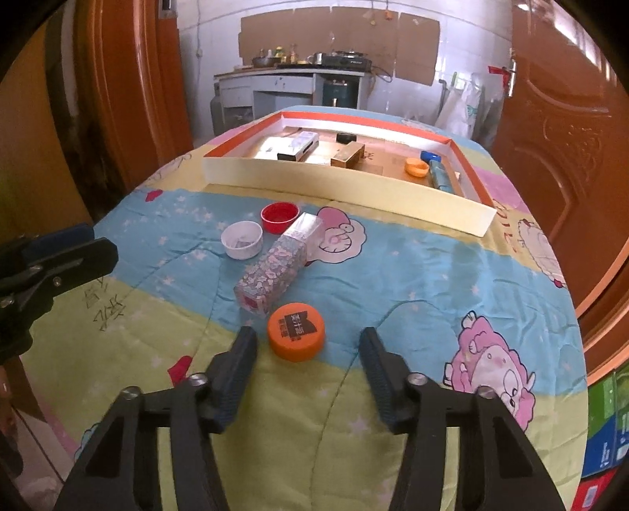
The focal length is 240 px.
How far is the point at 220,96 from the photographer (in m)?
1.54

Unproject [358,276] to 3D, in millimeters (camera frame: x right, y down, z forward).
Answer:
(32, 5, 156)

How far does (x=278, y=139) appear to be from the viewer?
0.32m

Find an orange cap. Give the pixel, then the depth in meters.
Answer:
[295,331], 0.117 meters

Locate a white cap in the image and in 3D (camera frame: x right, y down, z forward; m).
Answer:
(241, 239), at (-0.049, -0.022, 0.169)

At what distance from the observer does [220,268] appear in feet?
0.53

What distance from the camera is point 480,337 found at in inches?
4.82

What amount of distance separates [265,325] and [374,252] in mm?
92

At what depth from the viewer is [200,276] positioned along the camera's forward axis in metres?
0.16

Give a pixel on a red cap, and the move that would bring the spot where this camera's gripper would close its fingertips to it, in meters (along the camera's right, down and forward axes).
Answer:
(280, 216), offset (-0.025, -0.079, 0.062)

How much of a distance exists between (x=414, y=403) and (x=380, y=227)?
14.9 cm

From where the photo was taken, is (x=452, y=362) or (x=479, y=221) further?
(x=479, y=221)

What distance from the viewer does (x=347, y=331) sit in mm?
130

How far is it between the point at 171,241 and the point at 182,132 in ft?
0.79

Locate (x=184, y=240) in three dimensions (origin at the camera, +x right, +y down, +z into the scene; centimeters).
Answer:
(-10.3, -2.4, 18.1)

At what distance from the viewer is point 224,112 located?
65.73 inches

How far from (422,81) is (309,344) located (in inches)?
86.49

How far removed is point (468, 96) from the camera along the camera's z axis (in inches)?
33.99

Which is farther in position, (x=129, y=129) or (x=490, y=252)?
(x=129, y=129)

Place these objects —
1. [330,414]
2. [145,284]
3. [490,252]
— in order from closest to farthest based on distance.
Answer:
1. [330,414]
2. [145,284]
3. [490,252]

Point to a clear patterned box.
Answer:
(276, 264)
